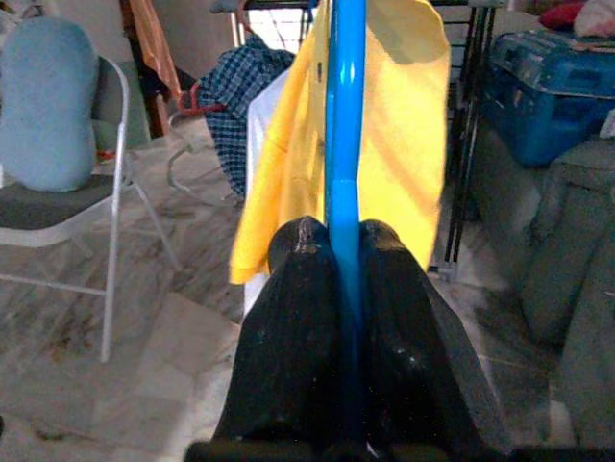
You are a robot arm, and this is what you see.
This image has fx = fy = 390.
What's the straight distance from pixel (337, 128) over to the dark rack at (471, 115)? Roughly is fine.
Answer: 123 centimeters.
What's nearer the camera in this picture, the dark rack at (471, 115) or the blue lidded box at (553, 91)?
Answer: The blue lidded box.
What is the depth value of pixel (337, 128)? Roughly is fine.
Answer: 9 centimeters.
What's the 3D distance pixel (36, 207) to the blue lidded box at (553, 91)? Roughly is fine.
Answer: 124 centimeters.
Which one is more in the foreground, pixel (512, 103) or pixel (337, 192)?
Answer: Pixel (337, 192).
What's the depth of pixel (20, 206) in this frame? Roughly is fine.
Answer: 95 centimeters.
